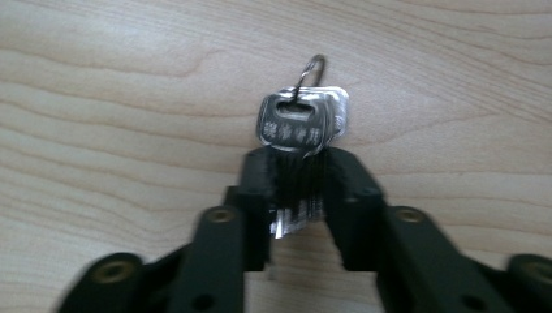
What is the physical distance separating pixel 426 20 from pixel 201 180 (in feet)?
0.350

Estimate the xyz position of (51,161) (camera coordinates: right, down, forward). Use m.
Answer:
(-0.089, 0.002, 0.111)

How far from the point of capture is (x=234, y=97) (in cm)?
11.0

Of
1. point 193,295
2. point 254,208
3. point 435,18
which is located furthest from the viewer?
point 435,18

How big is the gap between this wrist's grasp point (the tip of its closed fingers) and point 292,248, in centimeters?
3.0

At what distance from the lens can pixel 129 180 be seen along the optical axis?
112mm

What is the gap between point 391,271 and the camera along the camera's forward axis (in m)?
0.066

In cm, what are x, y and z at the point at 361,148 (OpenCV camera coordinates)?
(3.3, -0.3, 11.0)

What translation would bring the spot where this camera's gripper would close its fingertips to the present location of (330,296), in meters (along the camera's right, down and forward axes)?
(0.013, 0.050, 0.001)

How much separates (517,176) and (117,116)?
0.159m

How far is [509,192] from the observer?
111 millimetres

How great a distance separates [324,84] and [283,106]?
0.028 metres

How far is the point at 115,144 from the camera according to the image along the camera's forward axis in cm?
11.1

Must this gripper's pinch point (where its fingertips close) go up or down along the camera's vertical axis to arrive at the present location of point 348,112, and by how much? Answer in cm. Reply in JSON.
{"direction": "up", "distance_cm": 2.3}

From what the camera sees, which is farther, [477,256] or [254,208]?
[477,256]

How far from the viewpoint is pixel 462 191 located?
111mm

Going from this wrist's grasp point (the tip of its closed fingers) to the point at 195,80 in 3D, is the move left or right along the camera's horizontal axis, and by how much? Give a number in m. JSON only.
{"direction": "left", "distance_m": 0.040}

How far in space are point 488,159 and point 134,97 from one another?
0.141 metres

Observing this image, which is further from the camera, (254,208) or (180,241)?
(180,241)

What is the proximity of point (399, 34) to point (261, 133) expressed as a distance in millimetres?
68

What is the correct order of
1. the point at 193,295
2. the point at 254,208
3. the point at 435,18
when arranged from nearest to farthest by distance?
the point at 193,295 → the point at 254,208 → the point at 435,18

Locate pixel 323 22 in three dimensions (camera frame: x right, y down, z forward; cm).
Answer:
(1.8, -5.1, 10.7)

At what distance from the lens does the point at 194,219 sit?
113 millimetres

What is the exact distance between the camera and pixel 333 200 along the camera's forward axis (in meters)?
0.082

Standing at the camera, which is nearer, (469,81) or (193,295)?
(193,295)

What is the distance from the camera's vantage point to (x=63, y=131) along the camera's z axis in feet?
0.363

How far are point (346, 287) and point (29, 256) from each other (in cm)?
12.9
